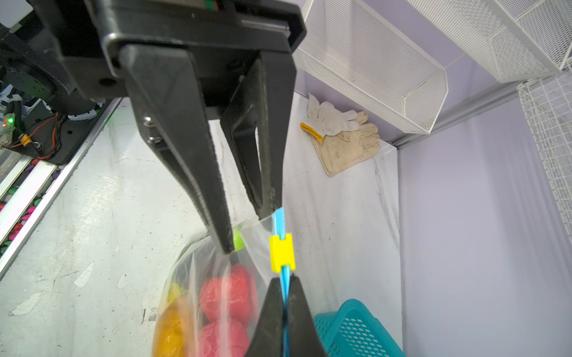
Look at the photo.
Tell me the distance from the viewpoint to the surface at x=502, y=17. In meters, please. 0.232
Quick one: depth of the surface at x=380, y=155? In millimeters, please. 618
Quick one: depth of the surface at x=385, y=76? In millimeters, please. 471
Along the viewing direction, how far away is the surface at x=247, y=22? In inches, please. 3.6
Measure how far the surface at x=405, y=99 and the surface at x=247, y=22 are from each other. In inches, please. 21.1
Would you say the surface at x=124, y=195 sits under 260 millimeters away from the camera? no
